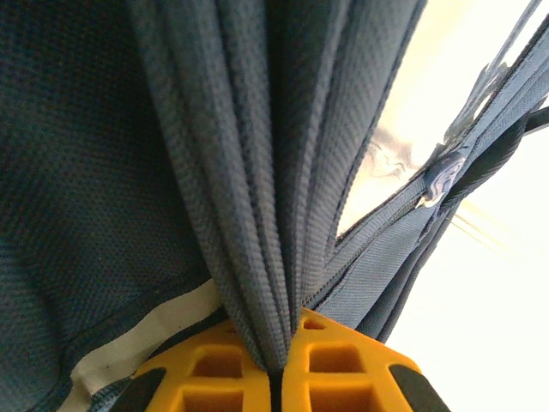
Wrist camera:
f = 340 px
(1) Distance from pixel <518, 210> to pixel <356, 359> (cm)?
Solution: Approximately 80.2 centimetres.
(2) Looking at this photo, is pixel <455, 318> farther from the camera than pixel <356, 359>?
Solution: yes
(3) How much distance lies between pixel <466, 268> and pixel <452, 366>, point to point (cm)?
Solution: About 20.8 centimetres.
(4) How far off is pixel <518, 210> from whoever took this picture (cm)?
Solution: Looks like 69.2 centimetres.
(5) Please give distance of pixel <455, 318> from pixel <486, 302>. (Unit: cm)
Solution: Close to 7.5 centimetres.
